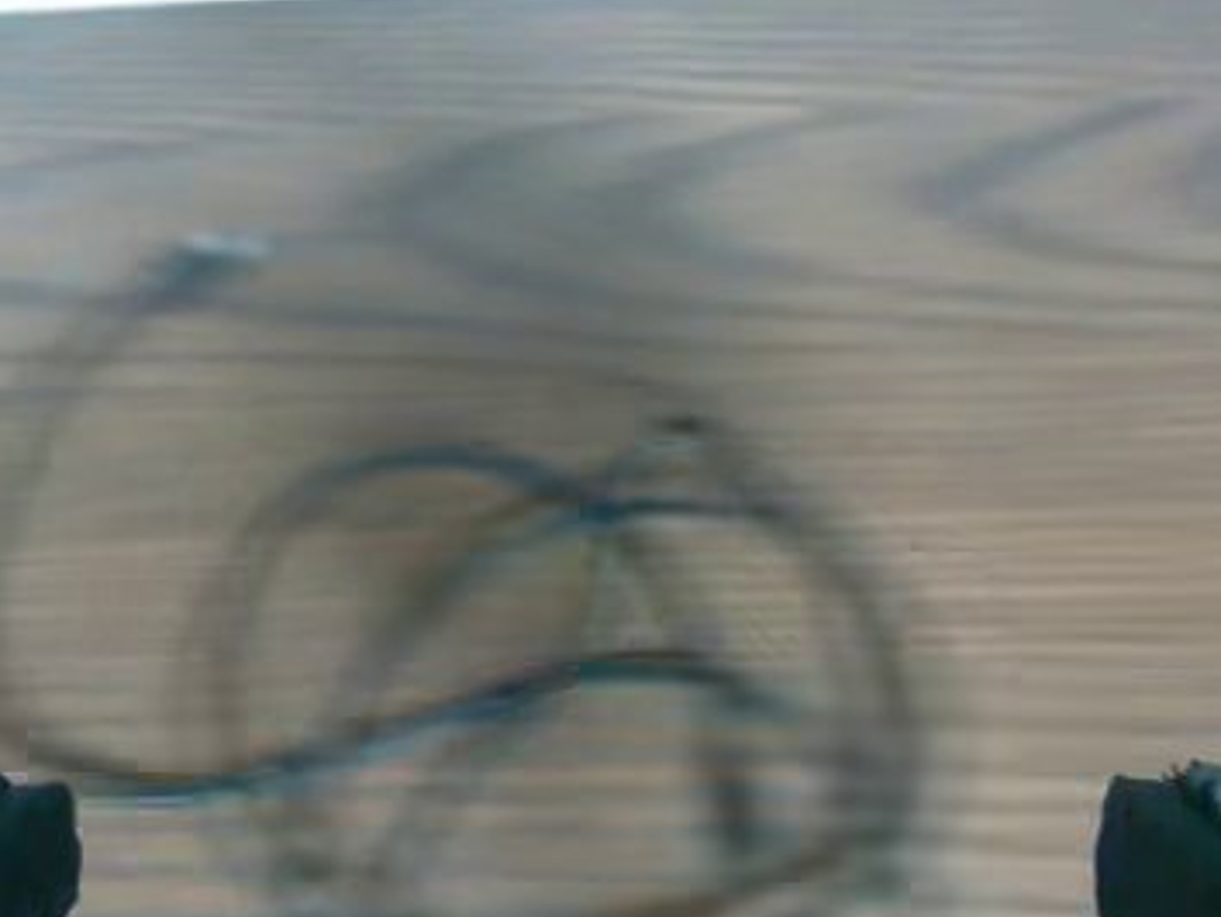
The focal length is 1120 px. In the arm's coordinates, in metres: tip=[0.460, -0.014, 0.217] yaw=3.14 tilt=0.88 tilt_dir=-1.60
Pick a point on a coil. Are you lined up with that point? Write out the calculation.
Coil: at (581, 656)
Where the gripper would land if lowered vertically: (556, 868)
Offset right in the picture ≈ 0.007 m
Offset up in the picture ≈ 0.057 m
Picture right, in the arm's axes = (cos(yaw), sin(yaw)) = (cos(3.14), sin(3.14)) = (-1.000, 0.002)
Picture up, in the arm's axes = (-sin(yaw), cos(yaw)) = (-0.002, -1.000)
Move = offset right * picture right + offset up * picture up = 0.007 * (-1.000, 0.002) + 0.057 * (-0.002, -1.000) = (-0.007, -0.057) m
Target = tip + move = (0.460, -0.014) + (-0.007, -0.057) = (0.453, -0.071) m
Distance to move = sqrt((-0.007)^2 + (-0.057)^2) = 0.057 m
Lined up (within 0.02 m)? 0.057 >= 0.02, so no
